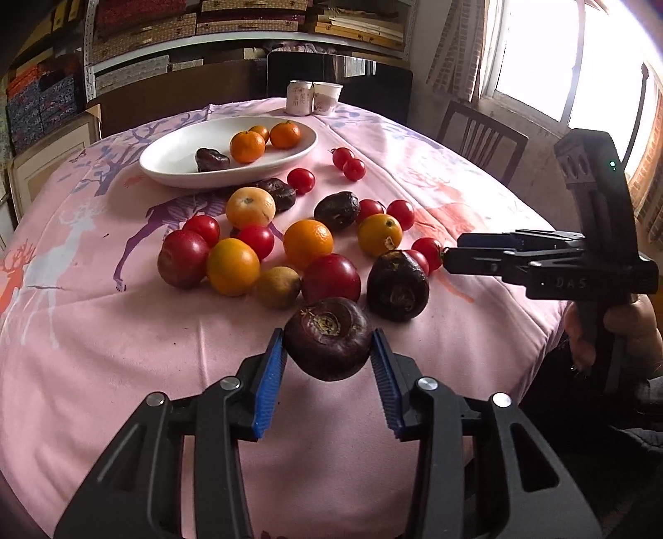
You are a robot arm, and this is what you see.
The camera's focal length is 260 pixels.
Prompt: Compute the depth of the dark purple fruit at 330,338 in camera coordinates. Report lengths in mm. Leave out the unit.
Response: 107

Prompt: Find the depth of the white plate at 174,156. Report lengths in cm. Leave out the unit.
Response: 30.7

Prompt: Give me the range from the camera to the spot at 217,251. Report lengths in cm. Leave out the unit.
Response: 15.4

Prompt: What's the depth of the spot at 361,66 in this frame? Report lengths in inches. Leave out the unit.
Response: 43.3

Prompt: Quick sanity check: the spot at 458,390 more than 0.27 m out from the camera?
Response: No

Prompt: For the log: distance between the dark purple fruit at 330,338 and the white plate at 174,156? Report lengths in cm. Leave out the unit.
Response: 37.0

